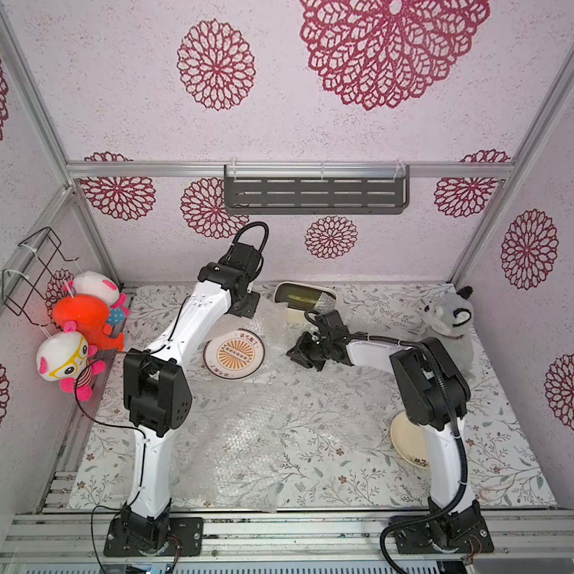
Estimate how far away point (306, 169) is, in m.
0.939
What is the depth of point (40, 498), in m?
0.849
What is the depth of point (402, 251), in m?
1.189
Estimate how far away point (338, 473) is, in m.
0.844
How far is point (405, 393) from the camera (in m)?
0.612
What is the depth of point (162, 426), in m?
0.562
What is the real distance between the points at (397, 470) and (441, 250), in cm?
72.6
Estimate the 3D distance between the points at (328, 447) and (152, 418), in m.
0.485
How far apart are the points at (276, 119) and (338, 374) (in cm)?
68.5
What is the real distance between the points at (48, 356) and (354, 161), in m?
0.896
